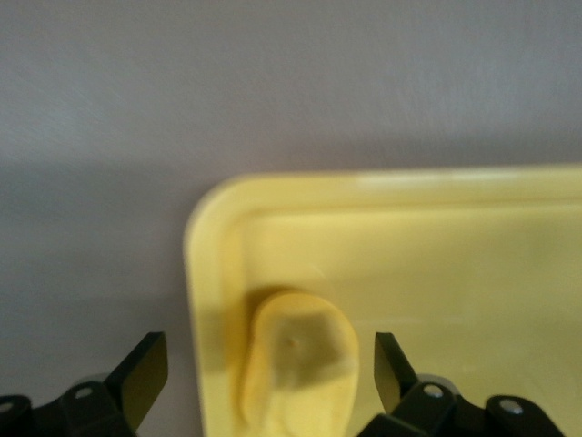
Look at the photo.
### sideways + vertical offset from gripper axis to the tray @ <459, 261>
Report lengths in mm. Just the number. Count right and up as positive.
+107, +36

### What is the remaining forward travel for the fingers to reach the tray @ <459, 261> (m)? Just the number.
0.044

